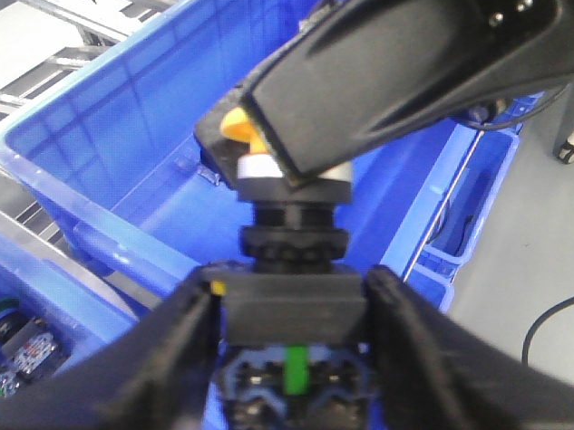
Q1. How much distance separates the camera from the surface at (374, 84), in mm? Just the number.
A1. 89

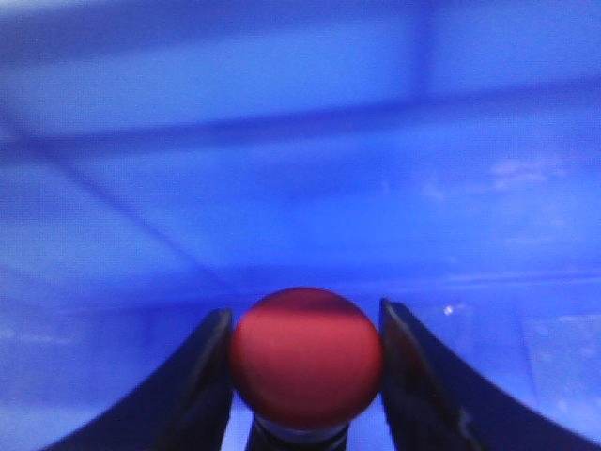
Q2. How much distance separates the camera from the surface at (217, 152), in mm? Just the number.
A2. 98

